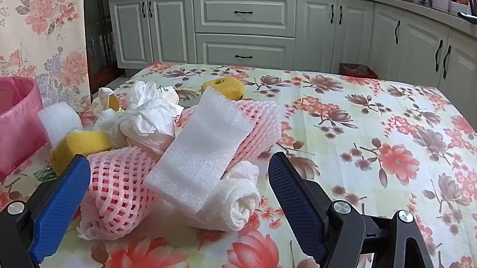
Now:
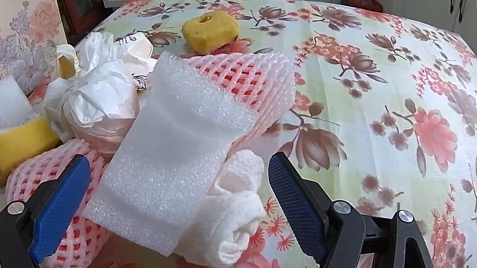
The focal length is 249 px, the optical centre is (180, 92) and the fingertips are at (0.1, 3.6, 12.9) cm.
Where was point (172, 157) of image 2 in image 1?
[205, 148]
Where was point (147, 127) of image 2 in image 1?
[192, 131]
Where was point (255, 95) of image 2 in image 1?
[255, 123]
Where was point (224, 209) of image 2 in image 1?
[233, 184]
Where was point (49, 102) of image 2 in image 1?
[101, 124]
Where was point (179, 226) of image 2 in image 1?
[207, 189]
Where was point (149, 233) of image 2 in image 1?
[188, 193]
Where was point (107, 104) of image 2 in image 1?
[158, 124]
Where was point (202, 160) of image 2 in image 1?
[223, 151]
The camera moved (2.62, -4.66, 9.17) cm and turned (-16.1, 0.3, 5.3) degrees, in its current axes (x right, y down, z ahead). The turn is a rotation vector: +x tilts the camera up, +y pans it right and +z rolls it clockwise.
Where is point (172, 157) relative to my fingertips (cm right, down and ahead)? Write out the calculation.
Match in image 1: (205, 148)
Lens distortion: small
With the camera's turn undone = (205, 148) rotated by (16.1, -0.3, -5.3) degrees = (205, 75)
Parallax in y = 75 − 157 = -82 px
Pixels from centre = 75 − 92 = -17 px
Depth = (focal length × move down − pixels from centre × move ahead) / parallax = (249 × (-4.66) − (-17) × 9.17) / (-82) = (-1160.34 − (-155.89)) / (-82) = -1004.45 / (-82) = 12.2 cm
Right of the camera = (x − centre x) × depth / focal length = (172 − 180) × 12.2 / 249 = -0.4 cm
Down from the camera = (y − centre y) × depth / focal length = (157 − 92) × 12.2 / 249 = 3.2 cm
Offset = (right, down, depth) − fingertips = (-0.4, 3.2, 12.2) − (0.1, 3.6, 12.9) = (-0.5, -0.4, -0.7) cm
Between the fingers? yes
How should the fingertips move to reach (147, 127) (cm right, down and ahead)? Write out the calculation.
Match in image 1: (192, 131)
Lens distortion: small
With the camera's turn undone = (192, 131) rotated by (16.1, -0.3, -5.3) degrees = (191, 59)
Parallax in y = 59 − 127 = -68 px
Pixels from centre = 59 − 92 = -33 px
Depth = (focal length × move down − pixels from centre × move ahead) / parallax = (249 × (-4.66) − (-33) × 9.17) / (-68) = (-1160.34 − (-302.61)) / (-68) = -857.73 / (-68) = 12.6 cm
Right of the camera = (x − centre x) × depth / focal length = (147 − 180) × 12.6 / 249 = -1.7 cm
Down from the camera = (y − centre y) × depth / focal length = (127 − 92) × 12.6 / 249 = 1.8 cm
Offset = (right, down, depth) − fingertips = (-1.7, 1.8, 12.6) − (0.1, 3.6, 12.9) = (-1.8, -1.8, -0.3) cm
Between the fingers? no
